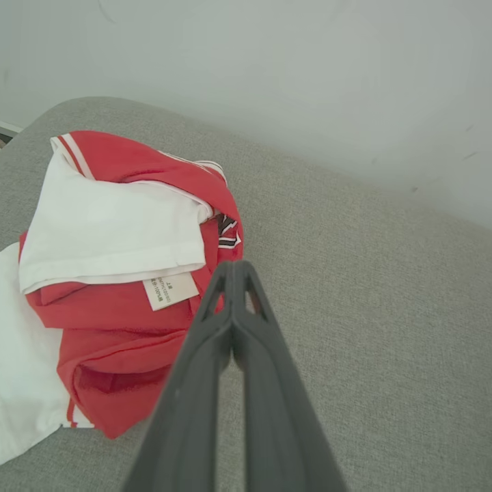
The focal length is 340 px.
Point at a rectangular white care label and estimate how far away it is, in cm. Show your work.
Position in the image: (169, 289)
Opposite edges: (147, 296), (193, 279)
Size in the image = √((193 - 147)² + (296 - 279)²) = 49 px
Physical size ≈ 3.1 cm
Depth = focal length · physical size / size in the image = 340 · 3.1 / 49 = 21.5 cm
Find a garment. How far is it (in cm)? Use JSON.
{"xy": [121, 337], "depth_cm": 19.9}
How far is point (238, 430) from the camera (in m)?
0.206
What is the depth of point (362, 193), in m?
0.362
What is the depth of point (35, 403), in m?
0.193
